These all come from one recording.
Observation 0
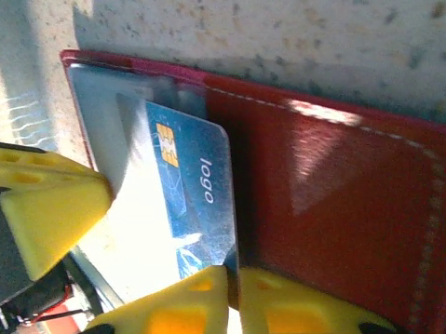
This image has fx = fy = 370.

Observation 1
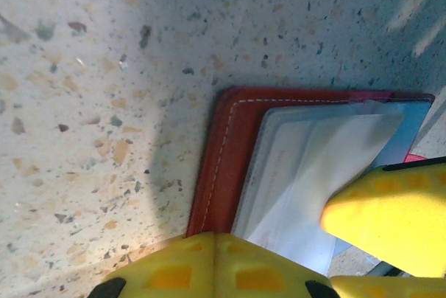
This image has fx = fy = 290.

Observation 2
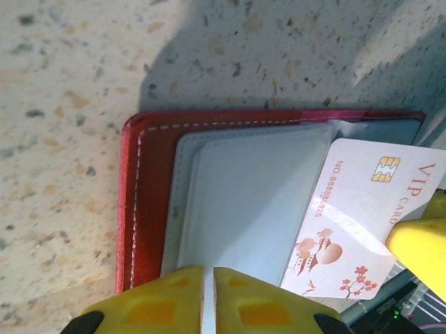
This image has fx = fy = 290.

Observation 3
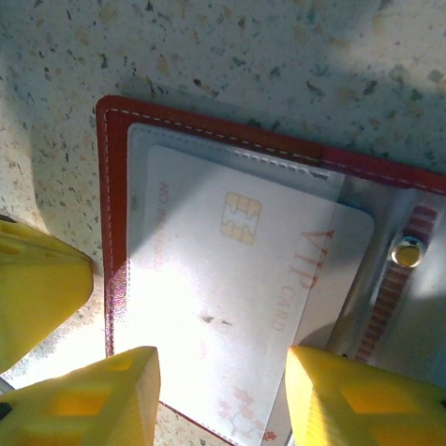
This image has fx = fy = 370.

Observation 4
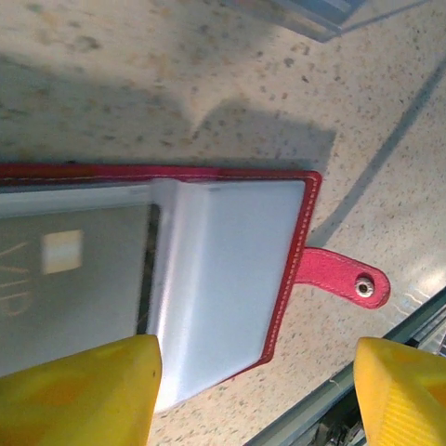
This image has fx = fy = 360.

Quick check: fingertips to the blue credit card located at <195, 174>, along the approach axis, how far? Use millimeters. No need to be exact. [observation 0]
9
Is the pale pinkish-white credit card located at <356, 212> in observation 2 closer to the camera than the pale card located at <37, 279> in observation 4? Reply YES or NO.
NO
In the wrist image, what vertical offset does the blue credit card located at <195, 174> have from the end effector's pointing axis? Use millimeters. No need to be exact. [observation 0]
28 up
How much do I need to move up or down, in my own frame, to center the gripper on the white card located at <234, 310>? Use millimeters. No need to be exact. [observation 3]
11 up
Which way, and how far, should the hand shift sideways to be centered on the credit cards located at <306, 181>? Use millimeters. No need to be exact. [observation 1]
35 right
